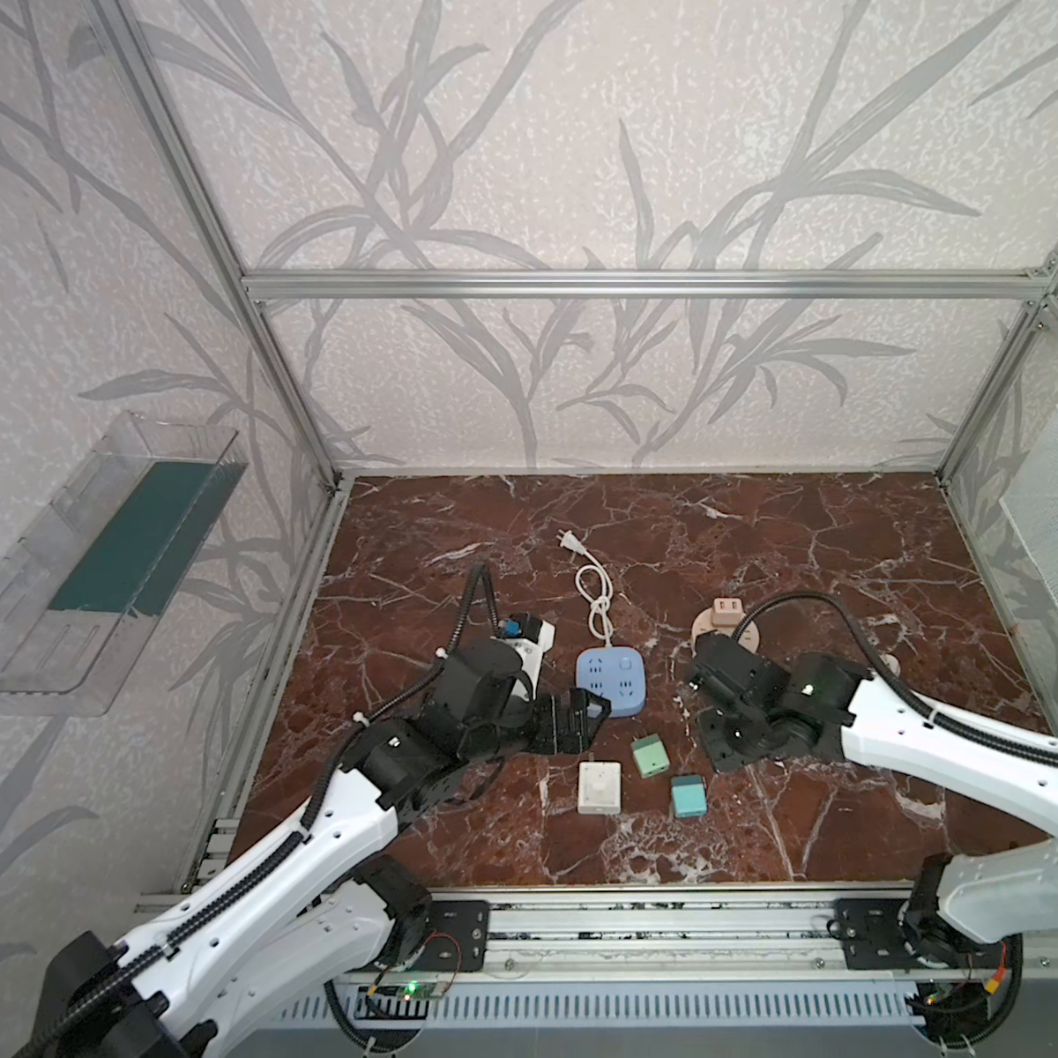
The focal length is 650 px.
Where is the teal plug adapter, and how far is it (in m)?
(690, 793), 0.839 m
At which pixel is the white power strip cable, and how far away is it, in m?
(594, 583), 1.081 m
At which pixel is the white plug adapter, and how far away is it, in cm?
(599, 786), 83.9 cm
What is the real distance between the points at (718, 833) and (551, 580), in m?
0.464
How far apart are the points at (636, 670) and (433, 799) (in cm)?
43.7
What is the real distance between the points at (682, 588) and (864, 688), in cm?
54.0
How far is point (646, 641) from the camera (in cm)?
101.2
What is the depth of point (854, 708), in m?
0.528
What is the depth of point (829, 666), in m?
0.564
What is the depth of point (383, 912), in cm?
62.8
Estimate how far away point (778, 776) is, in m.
0.878
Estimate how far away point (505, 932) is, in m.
0.764
